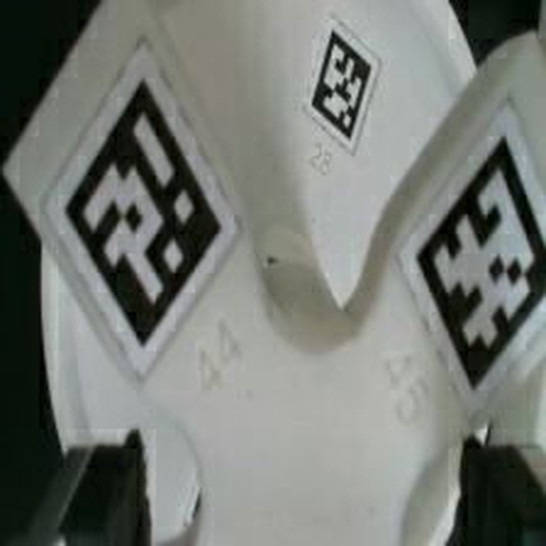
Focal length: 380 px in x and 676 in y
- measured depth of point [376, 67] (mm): 167
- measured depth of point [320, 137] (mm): 170
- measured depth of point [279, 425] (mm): 69
